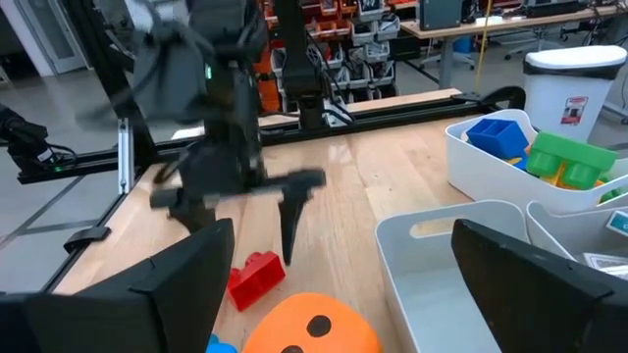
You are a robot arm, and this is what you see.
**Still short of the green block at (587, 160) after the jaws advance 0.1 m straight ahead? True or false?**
true

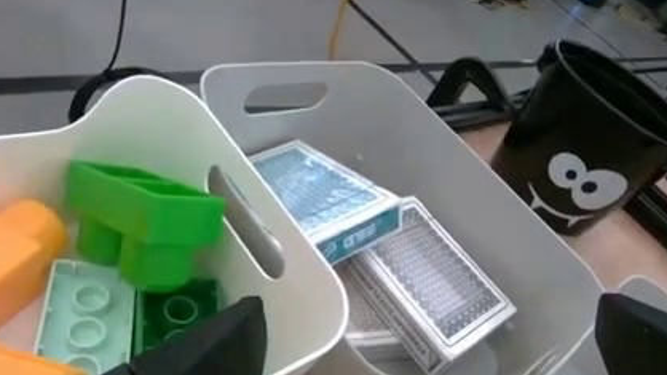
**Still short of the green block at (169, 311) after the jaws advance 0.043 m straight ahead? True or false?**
true

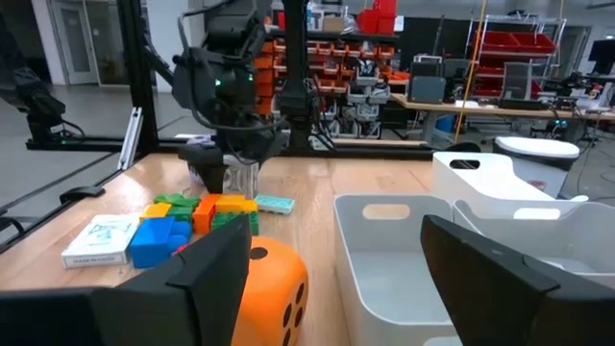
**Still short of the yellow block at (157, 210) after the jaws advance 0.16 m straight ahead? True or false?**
true

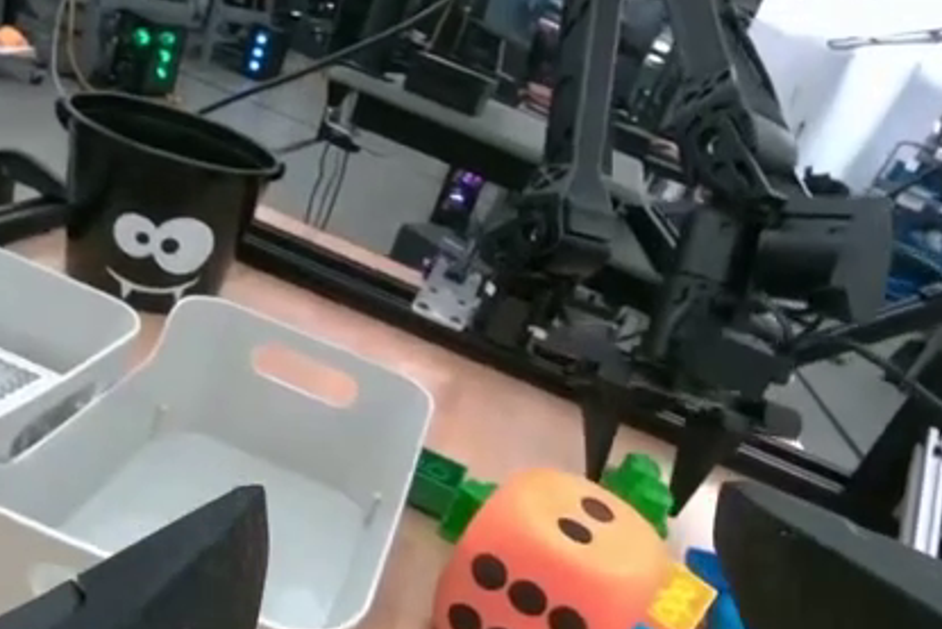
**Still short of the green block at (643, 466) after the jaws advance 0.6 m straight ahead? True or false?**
false

